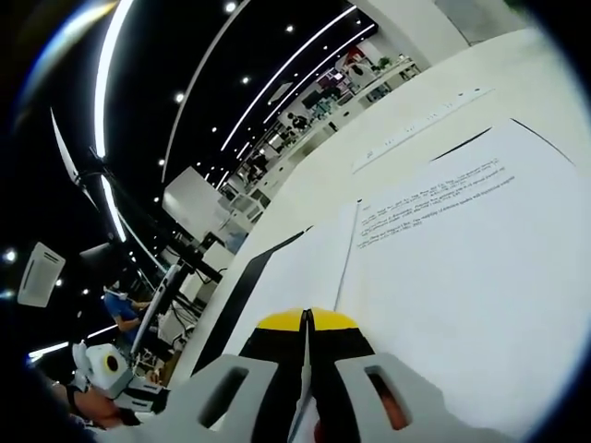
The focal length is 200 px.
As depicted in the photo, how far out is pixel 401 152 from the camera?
228 mm

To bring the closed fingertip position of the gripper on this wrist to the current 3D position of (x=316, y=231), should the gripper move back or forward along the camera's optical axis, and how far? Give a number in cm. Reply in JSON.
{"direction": "forward", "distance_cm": 13.0}

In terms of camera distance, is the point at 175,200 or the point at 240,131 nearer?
the point at 175,200

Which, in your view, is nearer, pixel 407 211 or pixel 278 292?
pixel 407 211

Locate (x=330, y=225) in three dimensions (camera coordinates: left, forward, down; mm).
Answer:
(-33, 233, 0)

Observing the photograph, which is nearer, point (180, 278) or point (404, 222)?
point (404, 222)

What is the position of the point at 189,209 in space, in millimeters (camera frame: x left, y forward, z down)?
(2639, 4027, -377)

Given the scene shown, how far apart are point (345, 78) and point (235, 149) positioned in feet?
11.967

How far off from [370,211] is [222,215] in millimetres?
4482

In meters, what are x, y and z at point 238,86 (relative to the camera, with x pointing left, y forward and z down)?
(1.451, 3.439, -3.184)

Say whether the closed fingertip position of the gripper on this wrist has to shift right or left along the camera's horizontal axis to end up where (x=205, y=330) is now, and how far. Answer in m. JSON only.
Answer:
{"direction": "left", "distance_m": 0.208}

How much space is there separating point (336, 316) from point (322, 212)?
0.690 ft

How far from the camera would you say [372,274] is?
0.125 meters

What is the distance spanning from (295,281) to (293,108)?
6175mm

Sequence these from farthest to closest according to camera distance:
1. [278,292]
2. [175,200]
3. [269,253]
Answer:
[175,200]
[269,253]
[278,292]

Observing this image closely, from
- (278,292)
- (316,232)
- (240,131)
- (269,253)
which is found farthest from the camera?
(240,131)

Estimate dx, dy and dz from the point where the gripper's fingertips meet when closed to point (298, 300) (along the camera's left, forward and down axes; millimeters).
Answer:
(8, 49, 8)

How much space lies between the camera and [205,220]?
4116 mm

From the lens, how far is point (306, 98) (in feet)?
15.288

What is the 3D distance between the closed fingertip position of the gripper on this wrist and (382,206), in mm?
115

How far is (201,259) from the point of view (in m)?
0.555

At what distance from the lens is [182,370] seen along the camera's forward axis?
276 mm

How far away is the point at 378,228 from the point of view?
0.506 feet

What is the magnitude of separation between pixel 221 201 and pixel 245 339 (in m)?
3.822

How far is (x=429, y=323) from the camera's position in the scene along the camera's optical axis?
0.070 meters

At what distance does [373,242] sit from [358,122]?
0.646 meters

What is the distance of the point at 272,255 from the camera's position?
329 mm
